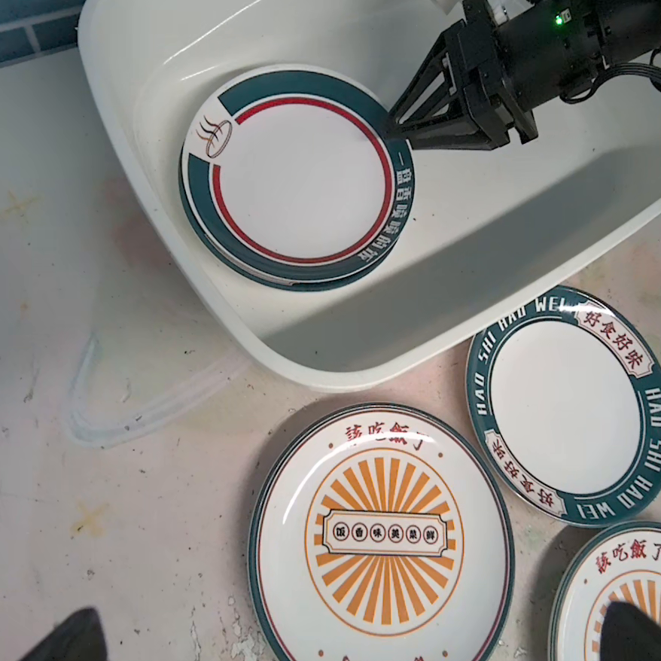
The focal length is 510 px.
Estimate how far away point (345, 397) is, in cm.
37.5
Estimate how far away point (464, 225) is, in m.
0.441
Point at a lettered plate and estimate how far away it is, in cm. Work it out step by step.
Position in the image: (382, 554)
Opposite edges: (248, 561), (512, 561)
Size in the image = 512 - 248 = 264 px
Actual size ≈ 17.8 cm
Distance = focal length * actual size / size in the image = 510 * 17.8 / 264 = 34.4 cm
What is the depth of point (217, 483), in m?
0.338
